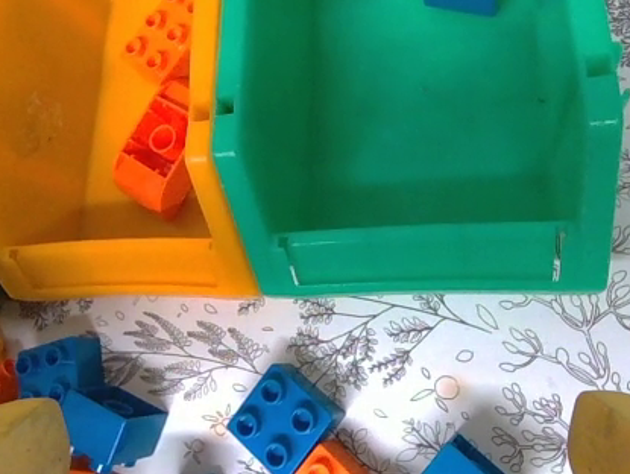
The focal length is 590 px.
### Order the spot at <626, 12> and the spot at <111, 163> by distance to the camera: which is closest? Format: JSON
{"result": "spot at <626, 12>"}

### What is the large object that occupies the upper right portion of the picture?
A green plastic bin

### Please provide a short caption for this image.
Toy bricks and two plastic bins

### Identify the one closer to the camera: the spot at <88, 2> or the spot at <246, 254>. Format: JSON
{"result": "spot at <246, 254>"}

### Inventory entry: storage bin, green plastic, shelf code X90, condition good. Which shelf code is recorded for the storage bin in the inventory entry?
The recorded shelf code is X90.

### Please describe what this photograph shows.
The photograph shows a yellow-orange bin and a green bin side by side on a surface with a botanical line-drawing pattern, with blue and orange toy building bricks in and around them.

### What depth does the camera see the containers located at <428, 262> at? I need it in centimetres. Format: JSON
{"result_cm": 20.3}

